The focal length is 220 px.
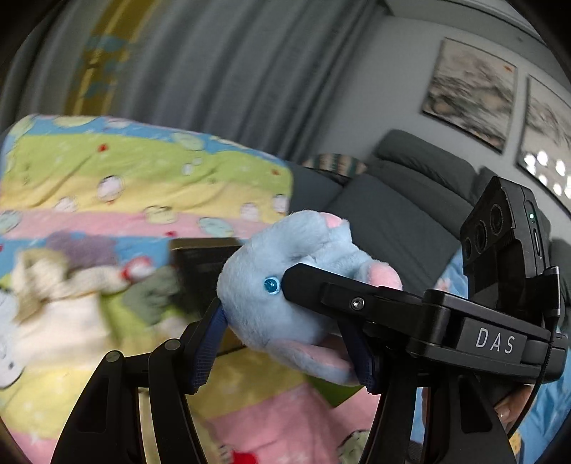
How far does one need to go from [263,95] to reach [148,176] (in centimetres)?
86.4

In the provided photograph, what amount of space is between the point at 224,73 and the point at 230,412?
3.939ft

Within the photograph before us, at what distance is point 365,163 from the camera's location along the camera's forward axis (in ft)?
4.170

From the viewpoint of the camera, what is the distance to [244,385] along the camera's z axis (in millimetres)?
229

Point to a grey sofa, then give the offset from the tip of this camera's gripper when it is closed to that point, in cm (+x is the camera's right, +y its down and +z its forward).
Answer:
(400, 214), offset (48.4, -15.7, 68.3)

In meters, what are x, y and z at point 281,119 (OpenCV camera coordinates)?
(-0.012, -0.734, 1.151)

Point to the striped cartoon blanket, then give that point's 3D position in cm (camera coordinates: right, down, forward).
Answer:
(143, 171), at (-35.9, -18.6, 46.2)

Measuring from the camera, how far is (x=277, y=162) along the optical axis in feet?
2.567

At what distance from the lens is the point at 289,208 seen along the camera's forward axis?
838 millimetres

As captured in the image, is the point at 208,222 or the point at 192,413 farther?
the point at 208,222

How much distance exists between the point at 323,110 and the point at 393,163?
2.102 feet

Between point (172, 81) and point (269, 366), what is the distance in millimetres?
1060

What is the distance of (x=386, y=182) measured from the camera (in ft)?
3.120

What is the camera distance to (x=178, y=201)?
0.539m

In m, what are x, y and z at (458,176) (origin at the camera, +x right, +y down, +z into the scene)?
(0.851, -0.330, 0.777)

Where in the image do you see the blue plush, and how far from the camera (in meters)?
(253, 303), 0.103 meters

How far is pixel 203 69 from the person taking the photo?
2.314 ft

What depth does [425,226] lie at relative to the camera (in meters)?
0.760

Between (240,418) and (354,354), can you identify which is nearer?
(354,354)

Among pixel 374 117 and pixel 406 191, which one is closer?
pixel 406 191
